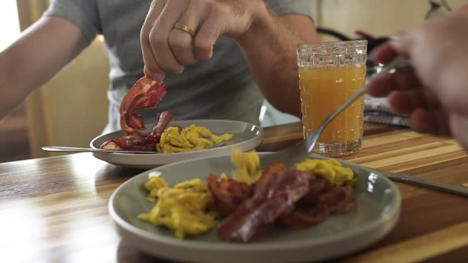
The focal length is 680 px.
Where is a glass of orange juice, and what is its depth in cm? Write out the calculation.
Pixel: (331, 92)
Edge pixels: (330, 42), (336, 156)
Apparent span = √((336 − 330)² + (156 − 42)²) = 114 px
True span ≈ 15.4 cm
Depth = focal length × true span ÷ apparent span = 680 × 15.4 ÷ 114 = 91.9 cm
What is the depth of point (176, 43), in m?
0.912
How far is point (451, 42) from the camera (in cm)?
56.1
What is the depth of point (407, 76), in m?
0.684
